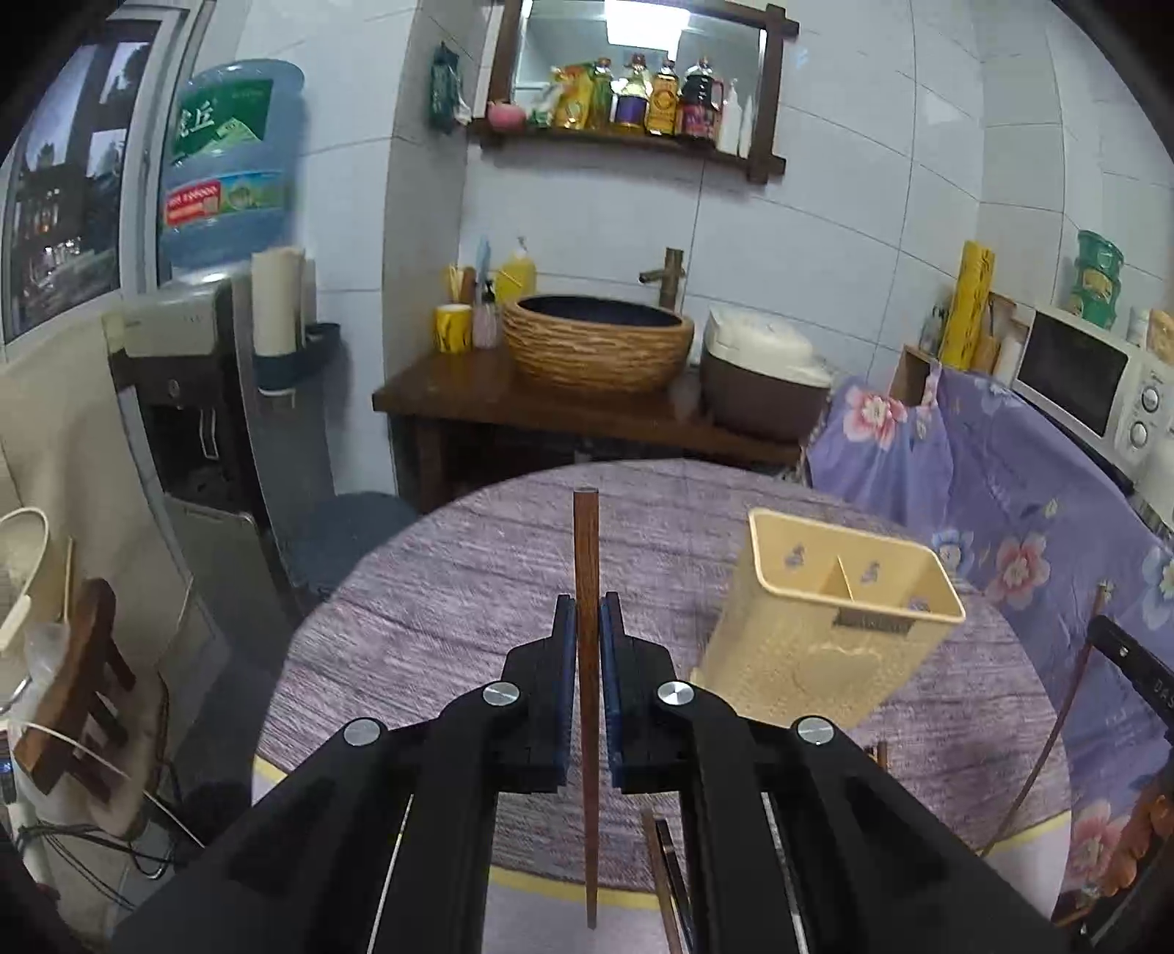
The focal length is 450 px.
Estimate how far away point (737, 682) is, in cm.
24.7
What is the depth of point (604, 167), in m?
0.886
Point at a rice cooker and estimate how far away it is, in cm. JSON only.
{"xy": [763, 374], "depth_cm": 65.6}
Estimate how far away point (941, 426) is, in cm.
83.4
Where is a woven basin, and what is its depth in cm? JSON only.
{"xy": [596, 342], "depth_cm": 71.0}
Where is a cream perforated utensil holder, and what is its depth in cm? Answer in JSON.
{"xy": [820, 645], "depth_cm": 21.4}
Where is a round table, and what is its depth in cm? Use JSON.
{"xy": [471, 588], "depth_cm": 38.0}
